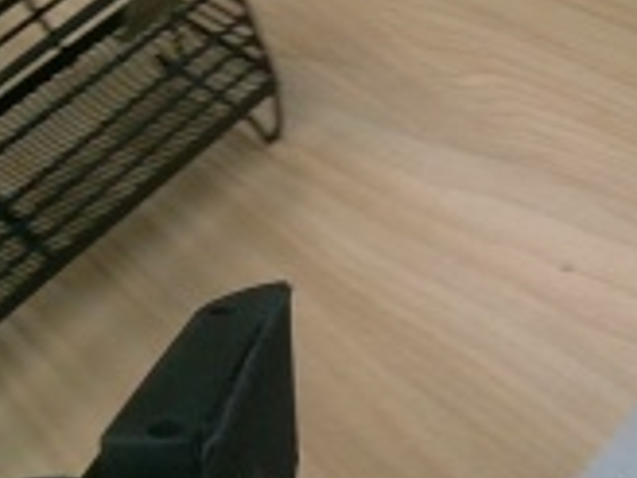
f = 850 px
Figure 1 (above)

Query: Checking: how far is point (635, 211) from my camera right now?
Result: Approximately 25.9 cm.
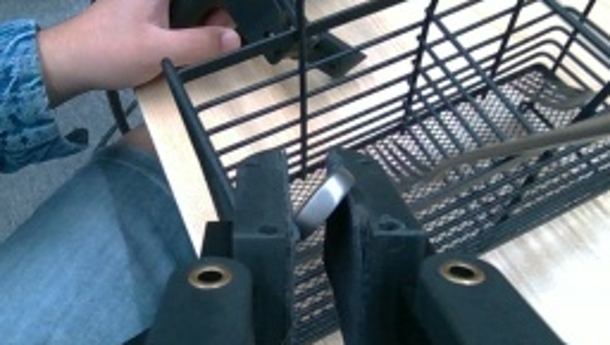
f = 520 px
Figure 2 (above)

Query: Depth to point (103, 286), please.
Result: Approximately 36.7 cm.
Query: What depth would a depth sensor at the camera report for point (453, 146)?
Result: Approximately 30.5 cm.
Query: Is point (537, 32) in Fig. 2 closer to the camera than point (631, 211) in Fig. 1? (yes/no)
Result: No.
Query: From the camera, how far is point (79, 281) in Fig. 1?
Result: Approximately 30.3 cm.
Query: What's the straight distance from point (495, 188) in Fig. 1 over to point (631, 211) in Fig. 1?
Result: Approximately 4.5 cm.
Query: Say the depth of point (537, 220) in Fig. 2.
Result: Approximately 26.9 cm.
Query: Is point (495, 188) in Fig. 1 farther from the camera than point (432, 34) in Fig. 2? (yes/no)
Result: No.
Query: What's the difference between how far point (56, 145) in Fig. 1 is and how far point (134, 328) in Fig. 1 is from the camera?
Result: Approximately 5.8 cm.
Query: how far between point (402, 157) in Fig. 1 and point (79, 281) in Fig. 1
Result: Approximately 11.8 cm.
